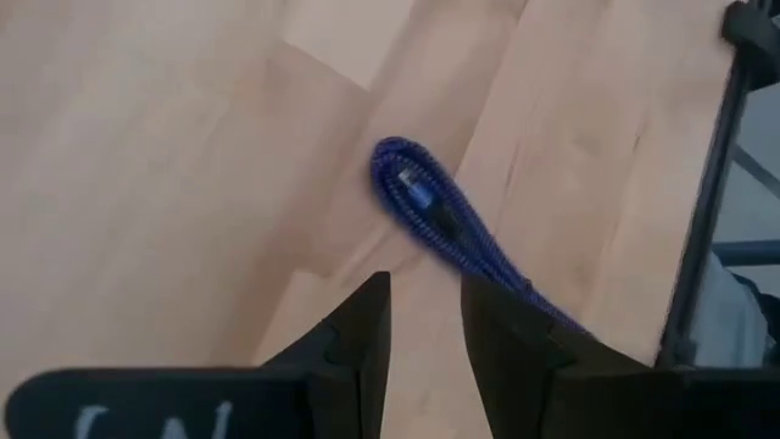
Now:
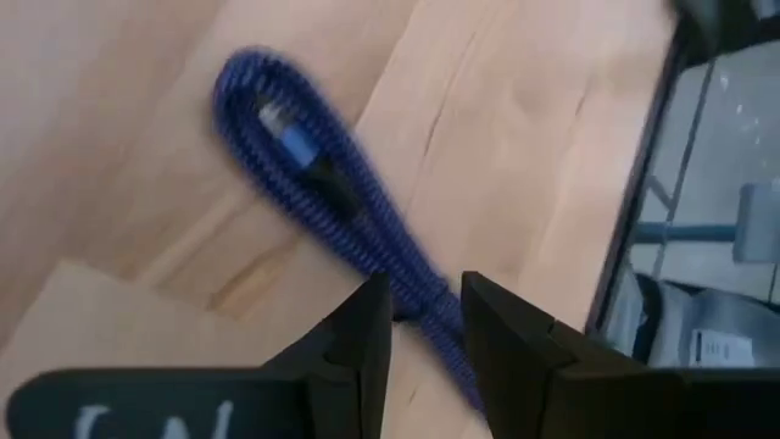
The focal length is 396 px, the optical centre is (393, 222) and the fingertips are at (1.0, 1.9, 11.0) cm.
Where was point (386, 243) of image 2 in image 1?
[482, 254]
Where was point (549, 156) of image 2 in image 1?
[610, 186]
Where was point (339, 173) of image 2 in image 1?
[447, 209]
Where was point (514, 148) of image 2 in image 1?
[578, 181]
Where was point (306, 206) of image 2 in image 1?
[428, 231]
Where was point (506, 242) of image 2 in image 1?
[577, 256]
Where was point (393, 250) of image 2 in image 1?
[487, 259]
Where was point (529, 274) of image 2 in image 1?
[601, 284]
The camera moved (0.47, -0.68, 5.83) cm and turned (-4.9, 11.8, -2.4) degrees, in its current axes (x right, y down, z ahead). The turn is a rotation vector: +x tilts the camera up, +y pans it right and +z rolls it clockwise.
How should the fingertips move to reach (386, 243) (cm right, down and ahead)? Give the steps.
Match in image 1: (482, 254)
Lens distortion: small
Corrected for the turn = (482, 254) rotated by (4.9, -11.8, 2.4) degrees = (398, 222)
Parallax in y = 222 - 243 = -21 px
Pixels from centre = 222 - 222 = 0 px
Depth = (focal length * move down - pixels from centre * move ahead) / parallax = (396 * (-0.68) - 0 * 5.83) / (-21) = (-269.28 - 0) / (-21) = -269.28 / (-21) = 12.8 cm
Right of the camera = (x - centre x) * depth / focal length = (386 - 393) * 12.8 / 396 = -0.2 cm
Down from the camera = (y - centre y) * depth / focal length = (243 - 222) * 12.8 / 396 = 0.7 cm
From the fingertips = (right, down, depth) - fingertips = (-0.2, 0.7, 12.8) - (1.0, 1.9, 11.0) = (-1.2, -1.2, 1.8) cm
If I closed now, would that point be between the fingertips? no
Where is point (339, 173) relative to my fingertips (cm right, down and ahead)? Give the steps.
Match in image 1: (447, 209)
Lens distortion: small
Corrected for the turn = (447, 209) rotated by (4.9, -11.8, 2.4) degrees = (366, 176)
Parallax in x = 366 - 339 = 27 px
Pixels from centre = 366 - 393 = -27 px
Depth = (focal length * move right - pixels from centre * move ahead) / parallax = (396 * 0.47 - (-27) * 5.83) / 27 = (186.12 - (-157.41)) / 27 = 343.53 / 27 = 12.7 cm
Right of the camera = (x - centre x) * depth / focal length = (339 - 393) * 12.7 / 396 = -1.7 cm
Down from the camera = (y - centre y) * depth / focal length = (173 - 222) * 12.7 / 396 = -1.6 cm
From the fingertips = (right, down, depth) - fingertips = (-1.7, -1.6, 12.7) - (1.0, 1.9, 11.0) = (-2.7, -3.5, 1.7) cm
If I closed now, would that point be between the fingertips? no
